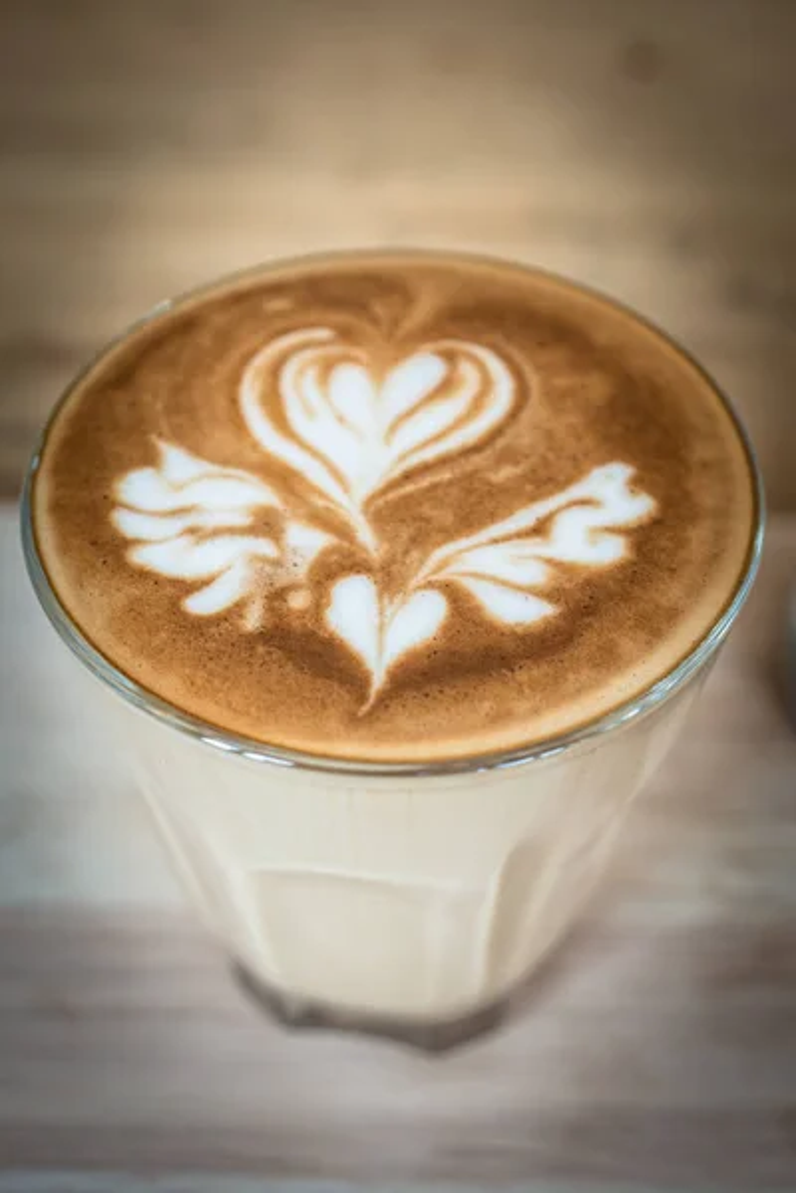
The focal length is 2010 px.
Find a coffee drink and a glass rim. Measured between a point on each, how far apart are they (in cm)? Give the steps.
Coffee drink: pixel (393, 605), depth ≈ 24.7 cm
Glass rim: pixel (385, 768), depth ≈ 22.9 cm
Gap across the image ≈ 1.9 cm
Depth gap = 24.7 - 22.9 = 1.8 cm
Straight-line distance = sqrt(gap across the image^2 + depth gap^2) = sqrt(1.9^2 + 1.8^2) = 2.6 cm
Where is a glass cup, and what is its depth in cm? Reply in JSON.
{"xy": [393, 842], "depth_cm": 24.4}
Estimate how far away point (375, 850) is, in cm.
24.6
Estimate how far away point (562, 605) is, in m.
0.246
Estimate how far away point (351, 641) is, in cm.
24.3
